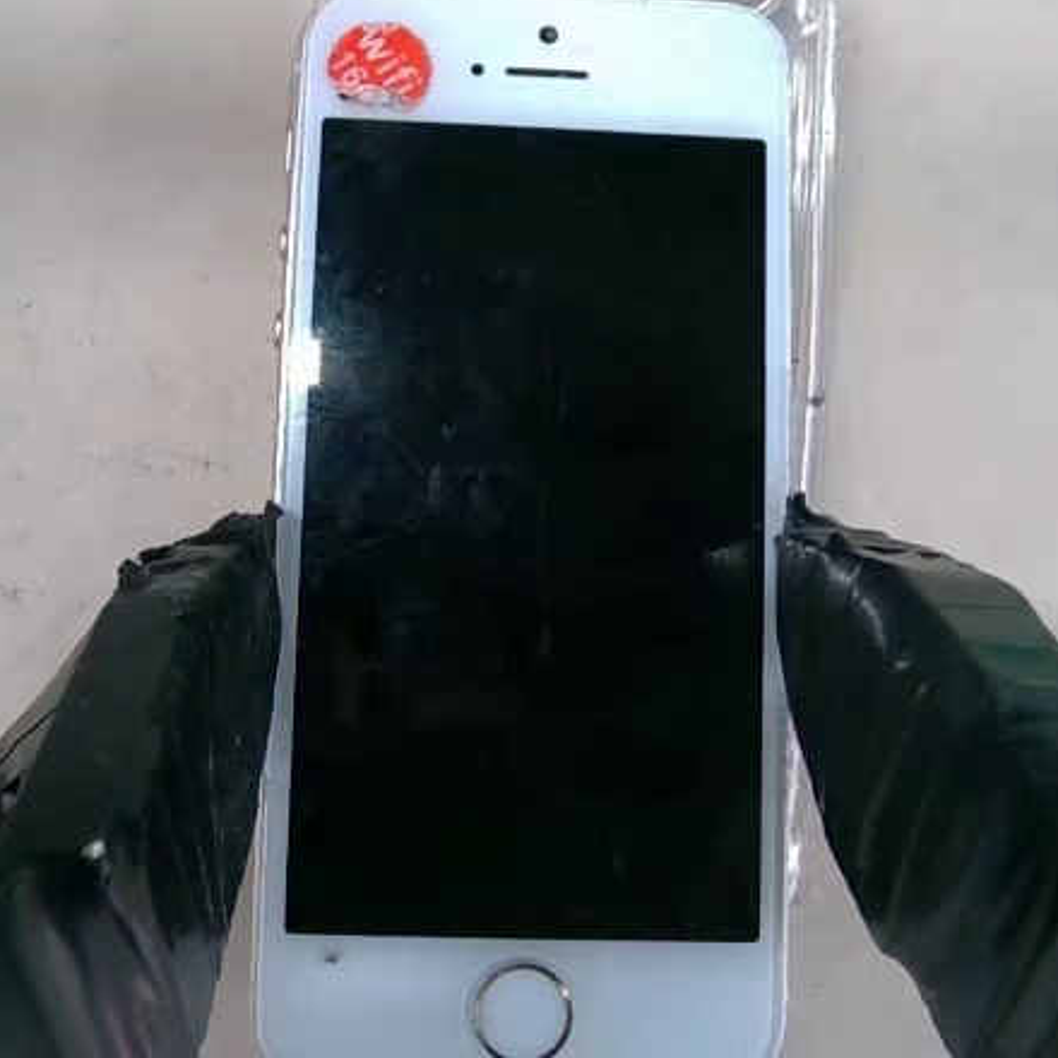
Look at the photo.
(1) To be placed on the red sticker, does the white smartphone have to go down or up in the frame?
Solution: Up.
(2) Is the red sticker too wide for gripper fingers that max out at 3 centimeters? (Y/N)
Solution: N.
